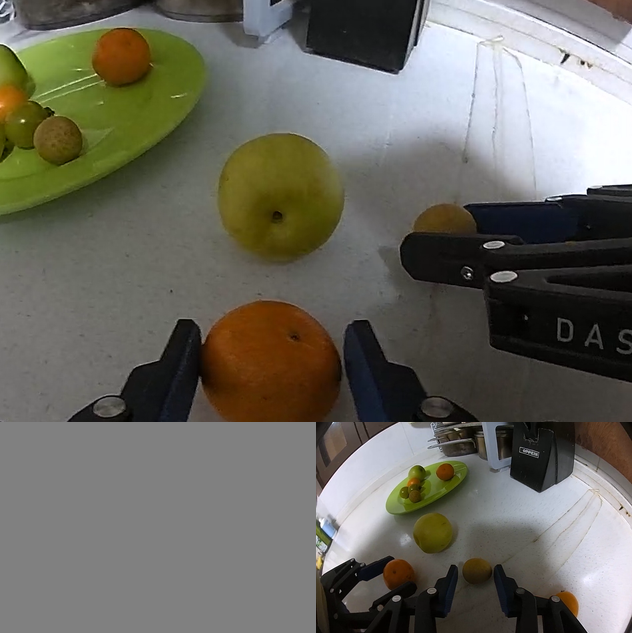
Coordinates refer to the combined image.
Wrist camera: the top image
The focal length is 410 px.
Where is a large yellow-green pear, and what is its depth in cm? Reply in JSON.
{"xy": [281, 197], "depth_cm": 14.3}
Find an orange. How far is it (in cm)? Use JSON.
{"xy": [271, 367], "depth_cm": 10.2}
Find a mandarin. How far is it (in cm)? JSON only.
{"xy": [122, 56], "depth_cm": 24.0}
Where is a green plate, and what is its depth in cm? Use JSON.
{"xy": [144, 106], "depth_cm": 23.4}
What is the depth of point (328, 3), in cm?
27.9
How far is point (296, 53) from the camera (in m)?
0.312
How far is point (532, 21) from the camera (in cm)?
34.4
